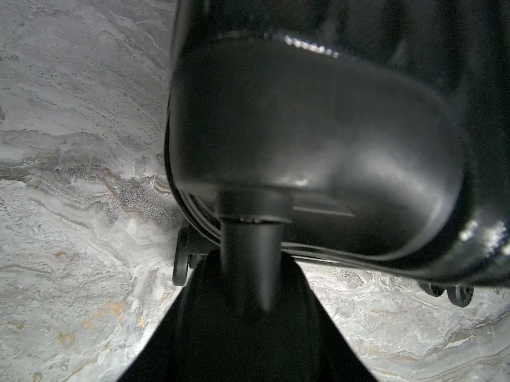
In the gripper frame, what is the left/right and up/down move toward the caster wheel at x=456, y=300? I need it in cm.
The in-plane displacement from the gripper axis to the caster wheel at x=456, y=300 amounts to 29.4cm right and 18.8cm down.
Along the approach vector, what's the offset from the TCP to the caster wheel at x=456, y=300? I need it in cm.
Only counting the approach direction, the caster wheel at x=456, y=300 is forward of the fingertip plane by 14.0cm.
